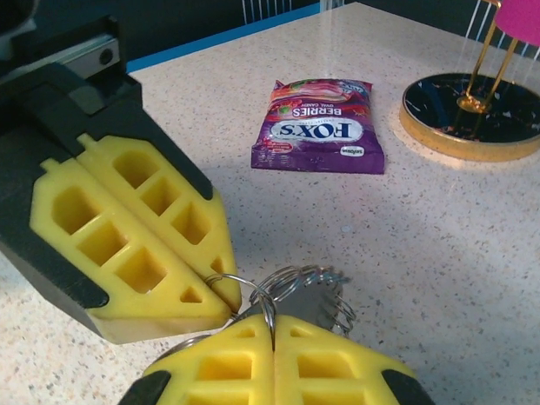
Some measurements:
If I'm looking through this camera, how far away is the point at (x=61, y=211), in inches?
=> 3.4
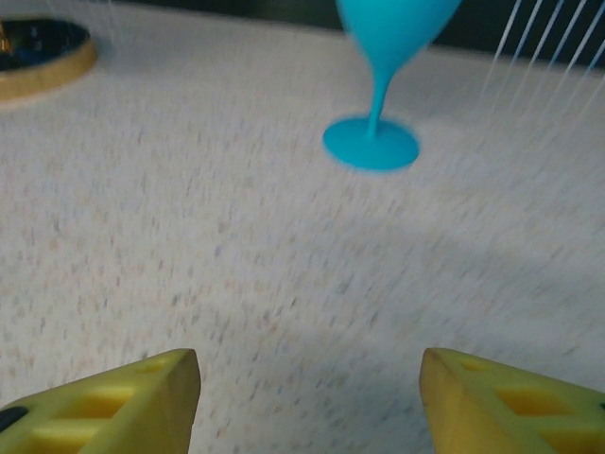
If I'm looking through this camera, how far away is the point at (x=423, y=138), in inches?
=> 11.5
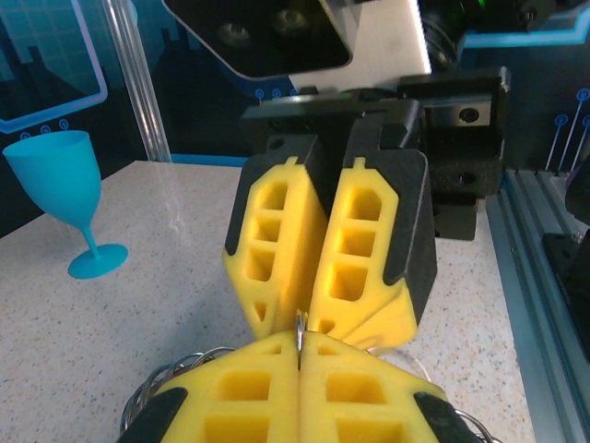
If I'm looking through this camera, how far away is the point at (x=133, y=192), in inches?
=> 25.8
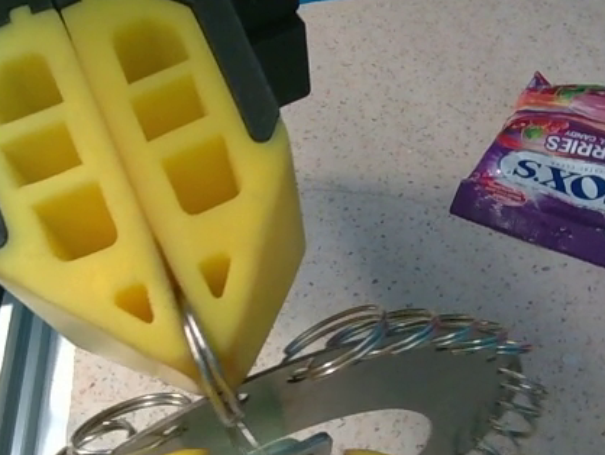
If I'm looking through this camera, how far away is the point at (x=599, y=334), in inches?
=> 12.8
